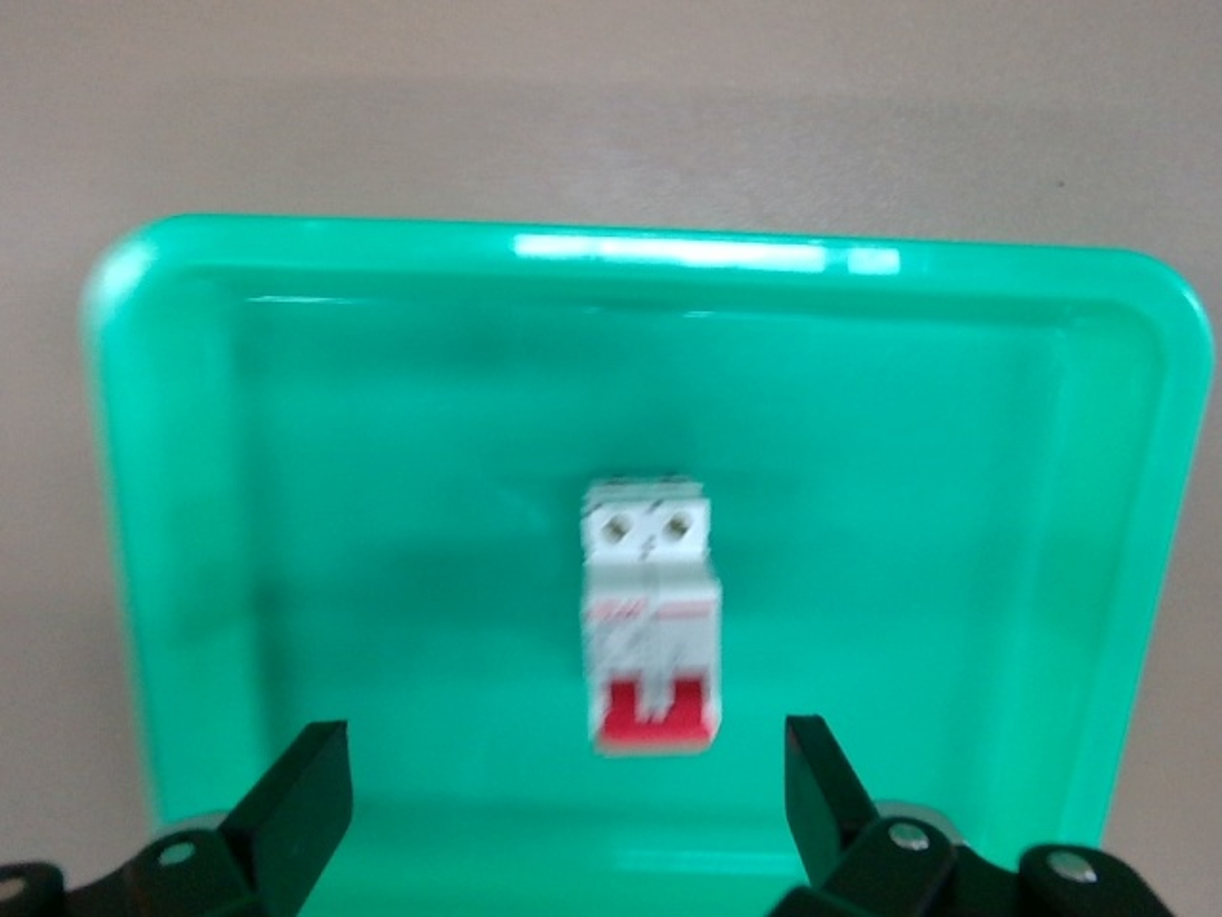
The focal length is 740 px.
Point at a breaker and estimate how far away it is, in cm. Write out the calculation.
Position in the image: (653, 616)
Opposite edges: (583, 617), (718, 617)
Size in the image = 718 − 583 = 135 px
True size ≈ 3.6 cm
Depth = focal length × true size ÷ size in the image = 740 × 3.6 ÷ 135 = 19.7 cm
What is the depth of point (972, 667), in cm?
27.3
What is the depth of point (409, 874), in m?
0.286
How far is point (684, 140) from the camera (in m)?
0.228
